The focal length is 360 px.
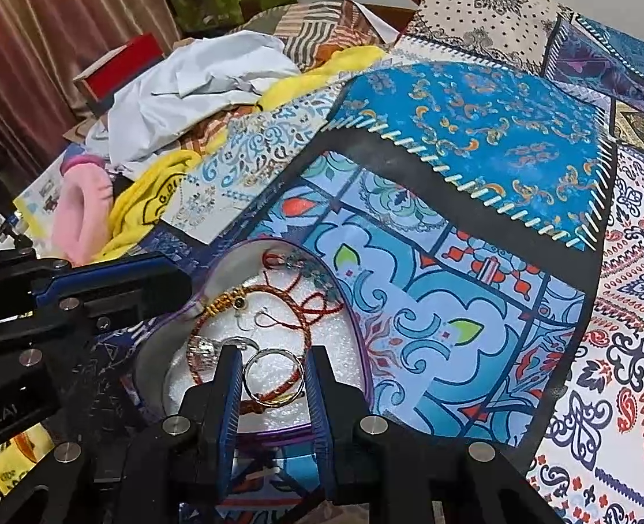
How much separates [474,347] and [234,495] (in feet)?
0.42

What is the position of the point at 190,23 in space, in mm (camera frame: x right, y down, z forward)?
(-565, -1120, 1309)

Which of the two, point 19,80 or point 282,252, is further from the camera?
point 19,80

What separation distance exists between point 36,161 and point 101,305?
5.442ft

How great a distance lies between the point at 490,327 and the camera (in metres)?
0.16

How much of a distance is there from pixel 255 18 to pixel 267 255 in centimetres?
110.8

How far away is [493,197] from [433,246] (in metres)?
0.06

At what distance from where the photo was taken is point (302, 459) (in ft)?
0.44

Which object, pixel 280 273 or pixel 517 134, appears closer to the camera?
pixel 280 273

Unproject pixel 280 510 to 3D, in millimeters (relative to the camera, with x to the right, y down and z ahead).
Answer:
(-13, 99, 117)

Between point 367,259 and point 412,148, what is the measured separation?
3.54 inches

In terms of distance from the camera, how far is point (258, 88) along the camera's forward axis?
2.030ft

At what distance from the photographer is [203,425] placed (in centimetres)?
7.5

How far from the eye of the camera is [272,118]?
284 mm

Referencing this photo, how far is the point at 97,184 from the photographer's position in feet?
1.66

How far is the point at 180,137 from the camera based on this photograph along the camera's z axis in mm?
582

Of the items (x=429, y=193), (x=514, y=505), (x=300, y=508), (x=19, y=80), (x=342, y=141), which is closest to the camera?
(x=514, y=505)

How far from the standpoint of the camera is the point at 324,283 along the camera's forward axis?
6.42 inches

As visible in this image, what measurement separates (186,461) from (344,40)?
0.96 m

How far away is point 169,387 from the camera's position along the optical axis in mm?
143

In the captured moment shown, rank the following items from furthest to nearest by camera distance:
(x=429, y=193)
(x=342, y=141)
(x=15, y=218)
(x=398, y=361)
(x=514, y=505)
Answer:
1. (x=15, y=218)
2. (x=342, y=141)
3. (x=429, y=193)
4. (x=398, y=361)
5. (x=514, y=505)

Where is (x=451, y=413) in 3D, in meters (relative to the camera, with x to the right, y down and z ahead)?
(0.059, 0.065, 0.140)

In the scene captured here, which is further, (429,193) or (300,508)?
(429,193)
